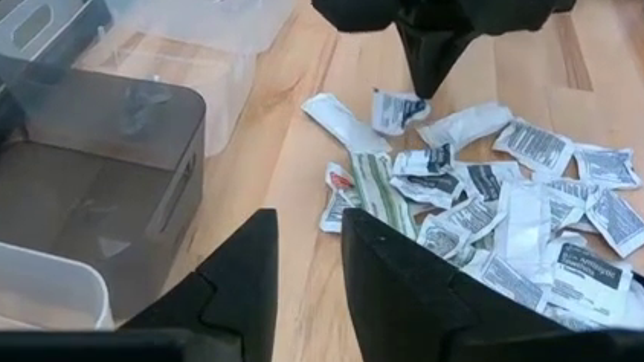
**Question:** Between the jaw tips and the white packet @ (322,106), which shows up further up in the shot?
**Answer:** The white packet @ (322,106).

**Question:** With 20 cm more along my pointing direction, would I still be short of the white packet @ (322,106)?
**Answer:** Yes.

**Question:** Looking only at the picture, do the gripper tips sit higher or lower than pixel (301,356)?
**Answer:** Higher.

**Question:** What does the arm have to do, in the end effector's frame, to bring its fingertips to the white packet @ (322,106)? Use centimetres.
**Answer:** Right by 3.8 cm, down by 6.1 cm and forward by 33.5 cm.

